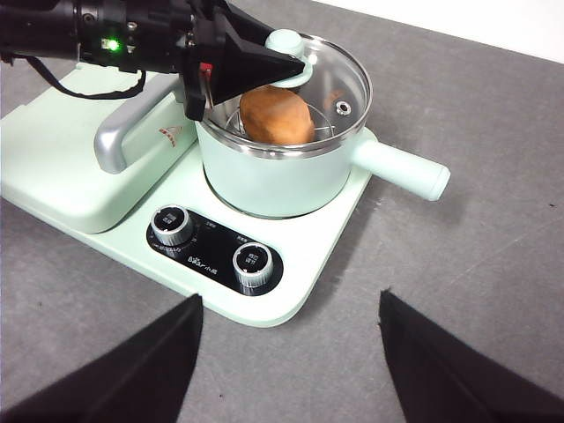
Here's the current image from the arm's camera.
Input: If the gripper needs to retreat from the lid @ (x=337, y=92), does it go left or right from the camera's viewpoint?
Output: left
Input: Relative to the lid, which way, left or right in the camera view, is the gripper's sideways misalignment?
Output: left
